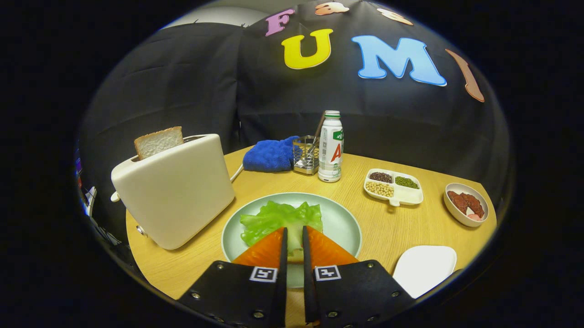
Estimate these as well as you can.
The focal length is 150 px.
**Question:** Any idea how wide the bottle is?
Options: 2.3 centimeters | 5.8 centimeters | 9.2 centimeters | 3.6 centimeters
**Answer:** 5.8 centimeters

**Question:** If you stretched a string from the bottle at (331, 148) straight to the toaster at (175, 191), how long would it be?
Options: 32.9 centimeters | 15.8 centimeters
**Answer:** 32.9 centimeters

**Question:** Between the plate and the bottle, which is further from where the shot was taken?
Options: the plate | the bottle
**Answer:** the bottle

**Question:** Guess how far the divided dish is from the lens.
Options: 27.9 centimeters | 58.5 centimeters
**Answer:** 27.9 centimeters

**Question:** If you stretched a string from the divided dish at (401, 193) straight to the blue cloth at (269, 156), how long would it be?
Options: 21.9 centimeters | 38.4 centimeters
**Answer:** 38.4 centimeters

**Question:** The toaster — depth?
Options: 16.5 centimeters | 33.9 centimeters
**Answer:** 16.5 centimeters

